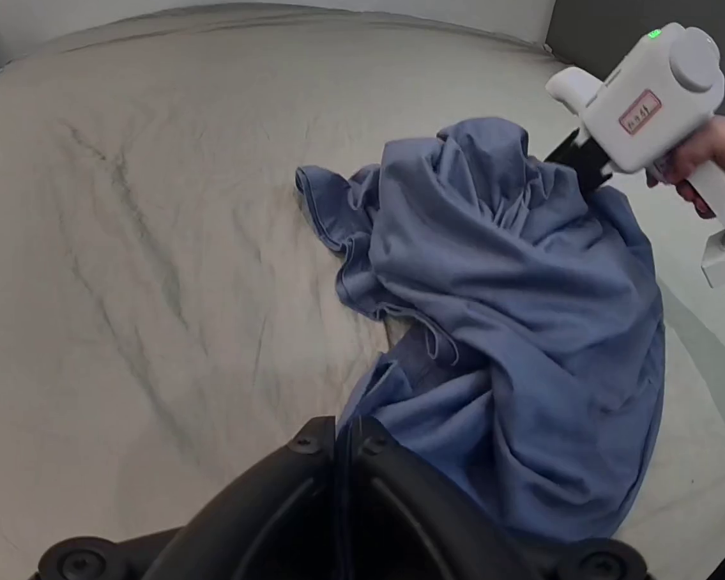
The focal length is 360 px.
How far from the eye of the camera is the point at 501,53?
34.10 inches

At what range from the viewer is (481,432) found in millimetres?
172

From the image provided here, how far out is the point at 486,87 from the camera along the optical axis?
1.974 ft

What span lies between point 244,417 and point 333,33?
0.881 m

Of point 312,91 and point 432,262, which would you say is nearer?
point 432,262

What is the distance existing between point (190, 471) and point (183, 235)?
179mm

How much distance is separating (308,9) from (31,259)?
3.715ft

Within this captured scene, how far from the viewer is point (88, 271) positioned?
22.7cm

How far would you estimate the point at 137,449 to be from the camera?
0.537 feet

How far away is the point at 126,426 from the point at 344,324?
15.0 cm

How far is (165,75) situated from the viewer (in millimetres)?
481

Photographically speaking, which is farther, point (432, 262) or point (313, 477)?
point (432, 262)

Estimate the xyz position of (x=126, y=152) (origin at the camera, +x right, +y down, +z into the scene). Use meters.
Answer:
(-0.261, -0.149, 0.326)

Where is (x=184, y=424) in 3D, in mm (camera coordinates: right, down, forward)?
(-98, 77, 179)

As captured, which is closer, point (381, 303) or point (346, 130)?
point (381, 303)

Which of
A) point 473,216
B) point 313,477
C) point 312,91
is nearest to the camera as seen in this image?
point 313,477

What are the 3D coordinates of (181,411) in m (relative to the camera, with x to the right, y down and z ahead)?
(-0.102, 0.071, 0.183)

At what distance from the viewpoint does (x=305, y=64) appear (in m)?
0.552

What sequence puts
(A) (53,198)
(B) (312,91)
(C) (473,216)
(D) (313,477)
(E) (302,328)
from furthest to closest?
1. (B) (312,91)
2. (A) (53,198)
3. (E) (302,328)
4. (C) (473,216)
5. (D) (313,477)

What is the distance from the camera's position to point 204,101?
41.9 cm

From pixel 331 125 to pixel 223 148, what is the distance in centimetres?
13.5

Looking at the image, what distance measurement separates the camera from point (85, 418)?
16.5 centimetres

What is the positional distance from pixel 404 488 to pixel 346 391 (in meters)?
0.137
